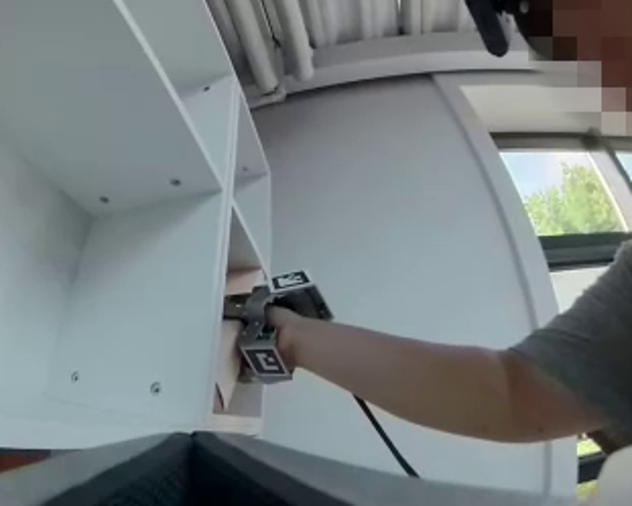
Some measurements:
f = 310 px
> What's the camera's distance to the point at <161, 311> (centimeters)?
32.2 cm.
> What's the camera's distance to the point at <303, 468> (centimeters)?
7.8 cm.
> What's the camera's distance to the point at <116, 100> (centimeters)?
26.1 cm.
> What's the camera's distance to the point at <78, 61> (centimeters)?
21.2 cm.
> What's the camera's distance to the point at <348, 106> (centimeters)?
142.1 cm.
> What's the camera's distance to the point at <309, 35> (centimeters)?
141.0 cm.
